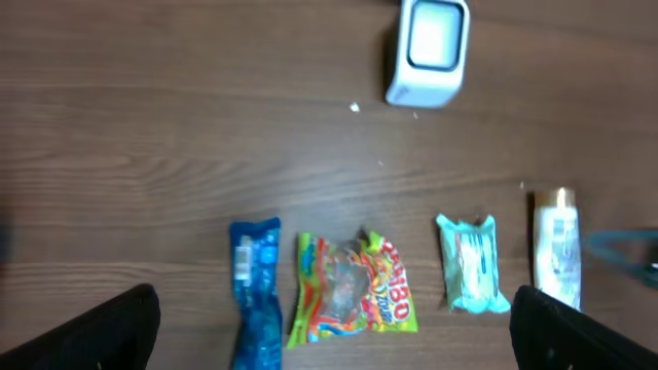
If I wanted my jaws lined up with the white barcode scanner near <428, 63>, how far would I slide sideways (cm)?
My estimate is 12.1 cm right.
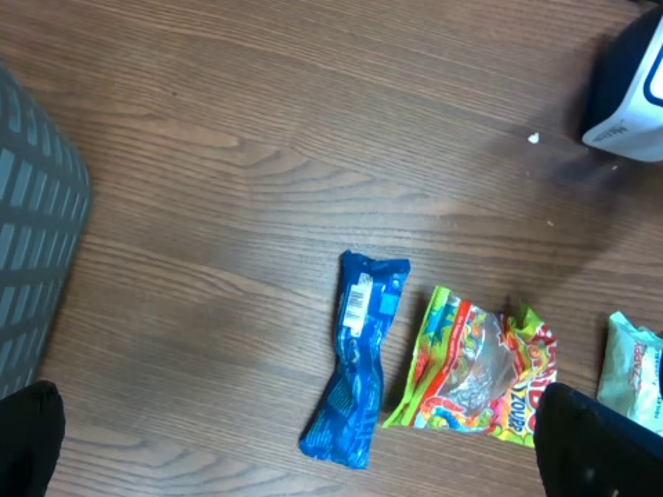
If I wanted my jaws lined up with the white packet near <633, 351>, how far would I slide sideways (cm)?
My estimate is 30.9 cm right.
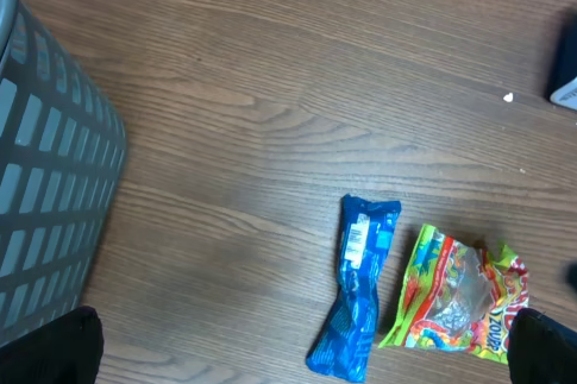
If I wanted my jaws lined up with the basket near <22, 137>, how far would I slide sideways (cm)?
My estimate is 14.6 cm left.
